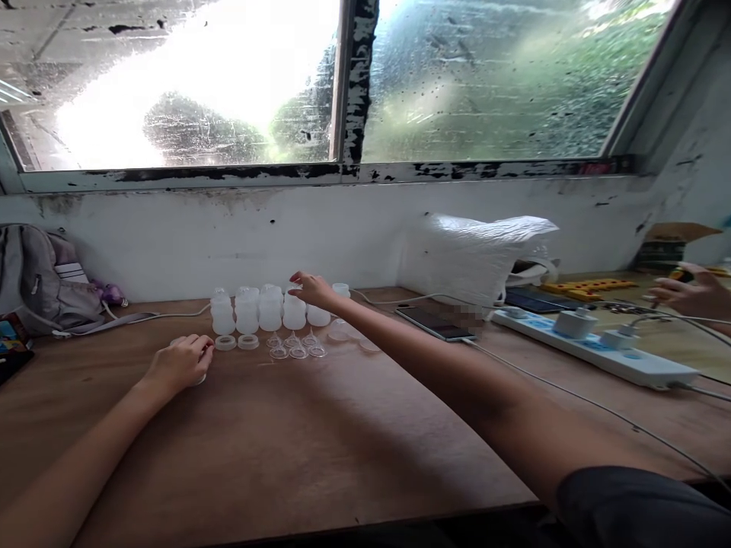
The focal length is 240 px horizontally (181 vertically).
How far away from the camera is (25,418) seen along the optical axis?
16.6cm

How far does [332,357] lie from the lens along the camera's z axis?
46.5 cm

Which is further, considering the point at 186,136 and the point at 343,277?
the point at 343,277

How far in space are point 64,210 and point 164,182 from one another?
27.5 cm

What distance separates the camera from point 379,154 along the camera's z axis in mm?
802

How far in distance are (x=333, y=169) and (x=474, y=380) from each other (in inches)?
27.21

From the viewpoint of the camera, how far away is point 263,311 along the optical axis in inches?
19.39

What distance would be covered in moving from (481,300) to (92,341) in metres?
0.887

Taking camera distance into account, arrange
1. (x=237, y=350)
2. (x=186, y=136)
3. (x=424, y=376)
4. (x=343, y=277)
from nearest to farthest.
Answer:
(x=424, y=376) < (x=237, y=350) < (x=186, y=136) < (x=343, y=277)

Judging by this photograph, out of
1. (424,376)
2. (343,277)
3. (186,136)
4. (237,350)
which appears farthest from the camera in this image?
(343,277)

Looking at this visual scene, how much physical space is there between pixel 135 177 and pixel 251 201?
0.321 m

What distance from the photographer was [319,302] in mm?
407

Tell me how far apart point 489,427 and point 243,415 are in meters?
0.253

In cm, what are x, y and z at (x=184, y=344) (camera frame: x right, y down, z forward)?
(-24.8, 14.1, 28.4)

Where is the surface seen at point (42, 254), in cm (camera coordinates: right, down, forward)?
(-71.4, -6.4, 31.1)

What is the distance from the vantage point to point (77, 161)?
184.5cm

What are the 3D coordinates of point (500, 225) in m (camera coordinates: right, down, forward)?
(0.261, -0.138, 0.707)

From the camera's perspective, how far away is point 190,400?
272 mm

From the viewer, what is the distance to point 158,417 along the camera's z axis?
233 mm

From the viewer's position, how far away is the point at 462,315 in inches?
25.56

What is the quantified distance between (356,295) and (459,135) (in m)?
0.695
